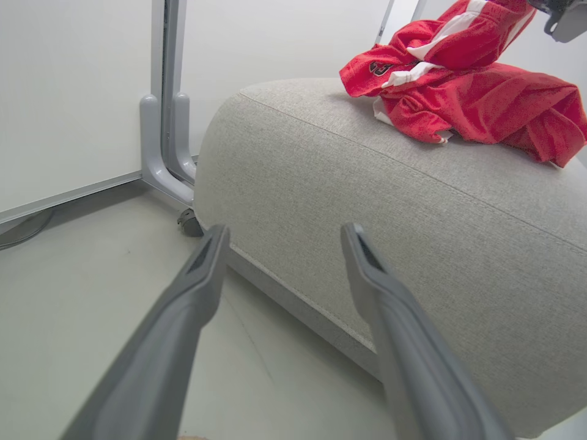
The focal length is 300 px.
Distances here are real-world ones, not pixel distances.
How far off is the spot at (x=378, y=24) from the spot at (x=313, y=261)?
approx. 133cm

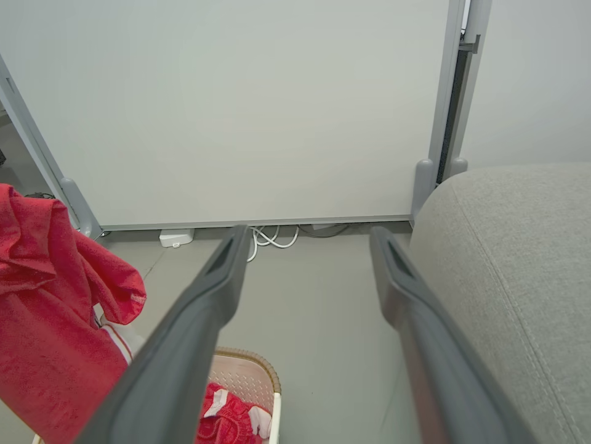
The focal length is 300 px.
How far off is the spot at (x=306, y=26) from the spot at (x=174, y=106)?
approx. 34cm

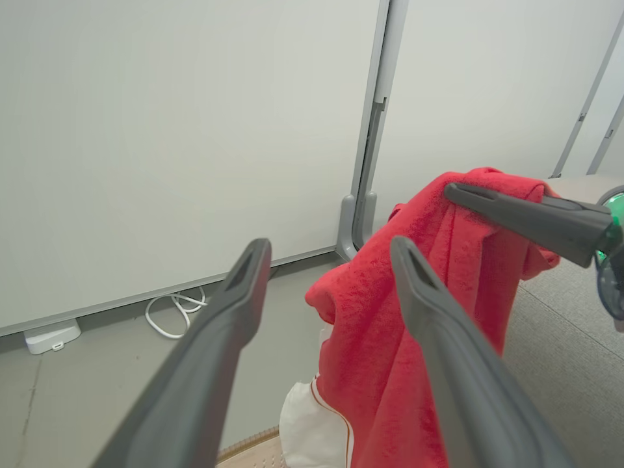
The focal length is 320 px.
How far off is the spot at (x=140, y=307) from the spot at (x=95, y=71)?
approx. 54cm

